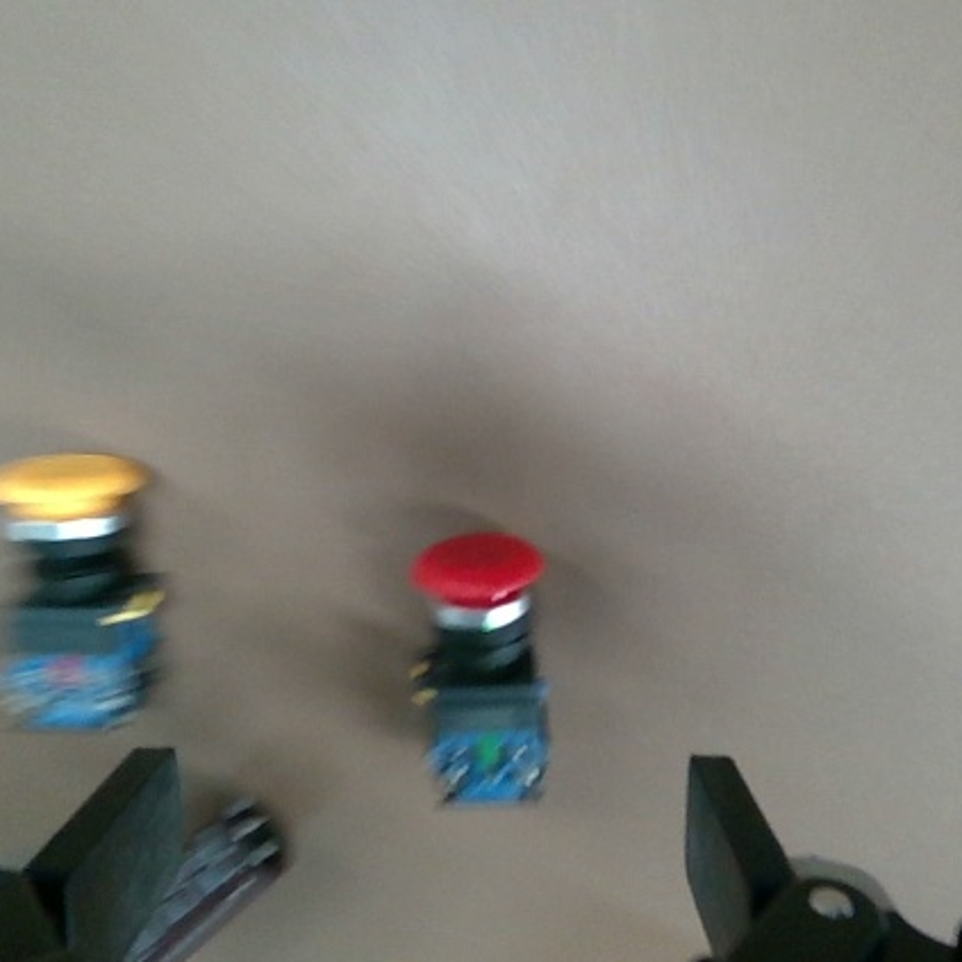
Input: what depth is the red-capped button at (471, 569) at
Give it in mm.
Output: 259
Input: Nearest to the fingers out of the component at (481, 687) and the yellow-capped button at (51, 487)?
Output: component
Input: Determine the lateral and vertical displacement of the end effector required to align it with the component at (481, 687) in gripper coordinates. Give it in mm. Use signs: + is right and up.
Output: 6, -21
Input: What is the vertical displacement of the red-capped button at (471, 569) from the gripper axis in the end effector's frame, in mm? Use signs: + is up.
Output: 16
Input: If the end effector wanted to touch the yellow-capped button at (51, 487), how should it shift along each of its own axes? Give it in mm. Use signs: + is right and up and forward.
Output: -115, 41, 90
